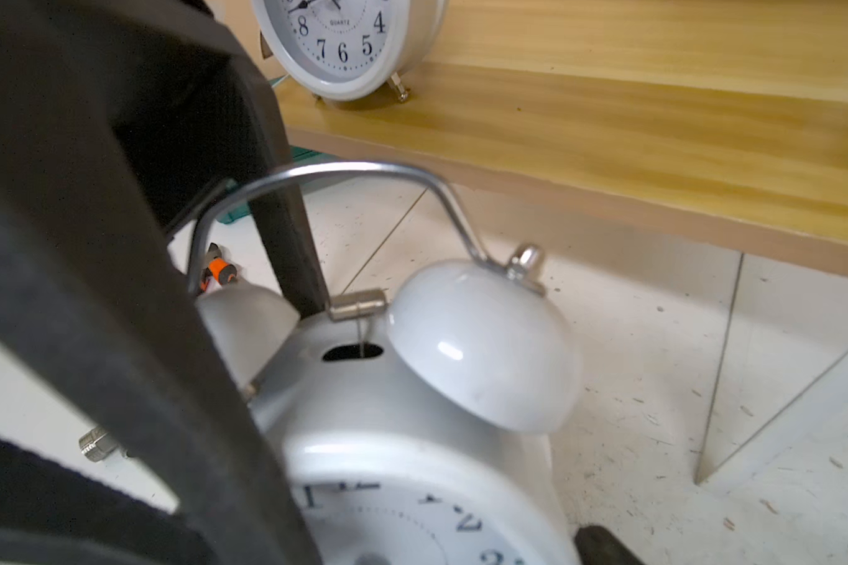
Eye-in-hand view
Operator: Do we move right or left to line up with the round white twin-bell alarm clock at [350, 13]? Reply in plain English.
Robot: Left.
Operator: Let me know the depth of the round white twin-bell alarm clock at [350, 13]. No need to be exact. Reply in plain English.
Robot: Roughly 185 mm.
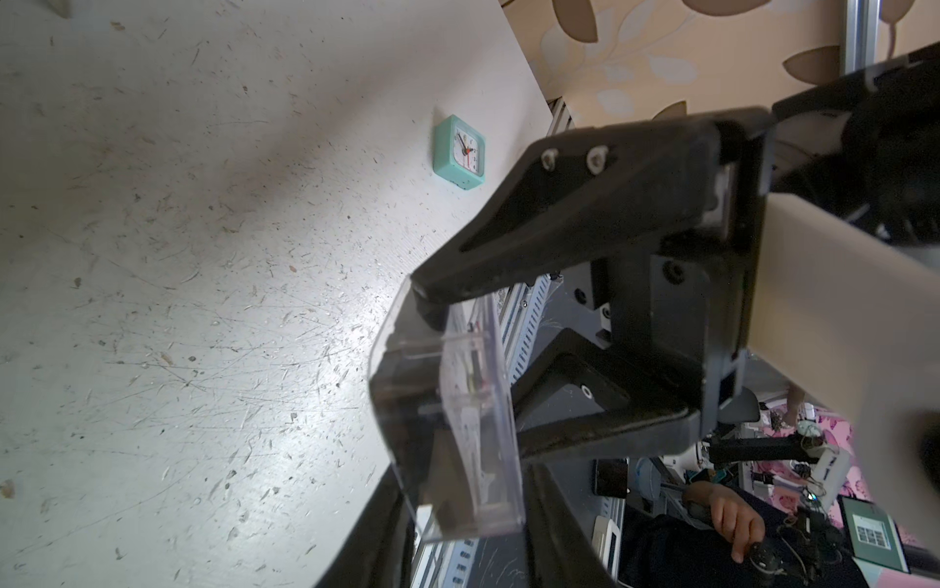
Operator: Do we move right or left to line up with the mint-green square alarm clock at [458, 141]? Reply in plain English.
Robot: Left.
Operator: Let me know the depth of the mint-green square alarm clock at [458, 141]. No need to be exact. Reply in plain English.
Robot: Roughly 376 mm.
